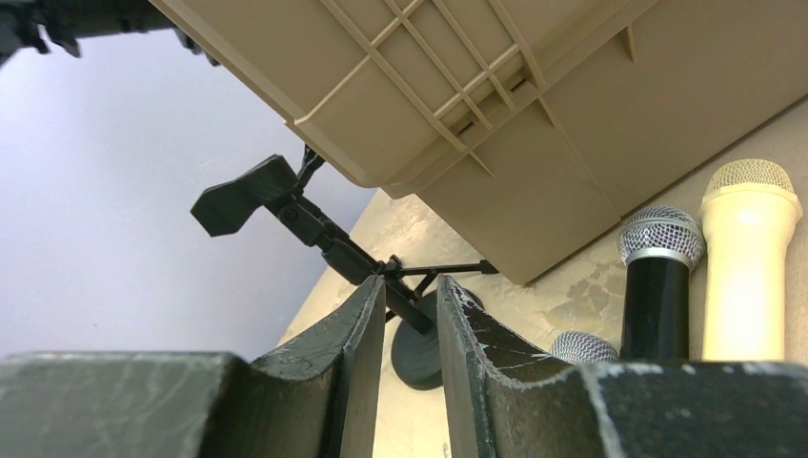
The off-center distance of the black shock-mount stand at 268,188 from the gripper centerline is 0.108m to the left.
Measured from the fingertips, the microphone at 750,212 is 0.218m away.
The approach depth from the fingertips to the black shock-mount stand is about 0.162m.
